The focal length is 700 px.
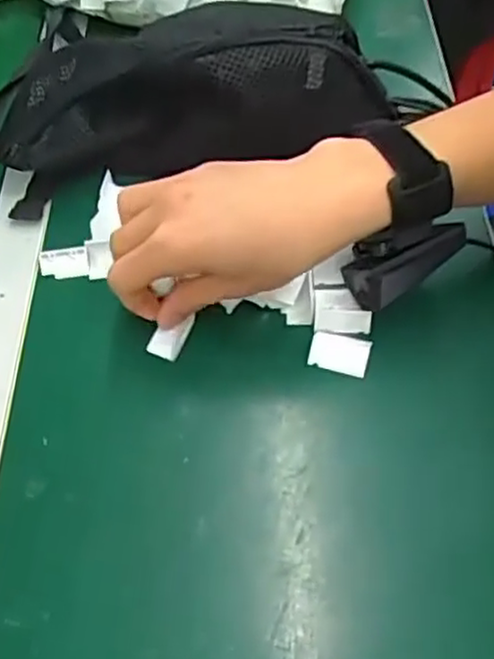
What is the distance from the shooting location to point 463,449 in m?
0.41

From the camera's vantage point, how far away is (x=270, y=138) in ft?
1.58

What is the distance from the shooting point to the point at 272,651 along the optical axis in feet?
1.10

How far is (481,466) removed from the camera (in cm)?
41.1

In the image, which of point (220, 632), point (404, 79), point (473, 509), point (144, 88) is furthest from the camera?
point (404, 79)

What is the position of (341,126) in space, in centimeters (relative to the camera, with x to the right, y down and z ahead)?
(6.3, -13.8, 48.4)

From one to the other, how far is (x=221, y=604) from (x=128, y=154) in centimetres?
30.1

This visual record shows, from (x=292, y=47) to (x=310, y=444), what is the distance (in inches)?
9.70

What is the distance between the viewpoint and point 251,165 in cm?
37.7

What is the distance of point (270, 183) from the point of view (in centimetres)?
36.0

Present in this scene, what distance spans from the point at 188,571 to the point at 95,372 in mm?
131

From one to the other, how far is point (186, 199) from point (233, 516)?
0.17 meters

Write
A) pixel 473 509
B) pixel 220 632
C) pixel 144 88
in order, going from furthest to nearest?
pixel 144 88 > pixel 473 509 > pixel 220 632

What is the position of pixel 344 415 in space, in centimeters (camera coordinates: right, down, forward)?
(5.4, 4.8, 40.2)

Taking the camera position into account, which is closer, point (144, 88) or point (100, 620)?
point (100, 620)

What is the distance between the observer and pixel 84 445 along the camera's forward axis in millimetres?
394

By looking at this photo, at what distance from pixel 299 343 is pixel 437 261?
91 millimetres

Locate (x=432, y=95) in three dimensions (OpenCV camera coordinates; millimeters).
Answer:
(130, -165, 507)

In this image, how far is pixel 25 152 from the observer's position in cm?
46.5

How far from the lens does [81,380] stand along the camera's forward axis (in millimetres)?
418

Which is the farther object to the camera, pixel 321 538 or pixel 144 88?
pixel 144 88

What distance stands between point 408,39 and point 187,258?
356 mm

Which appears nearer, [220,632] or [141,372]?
[220,632]
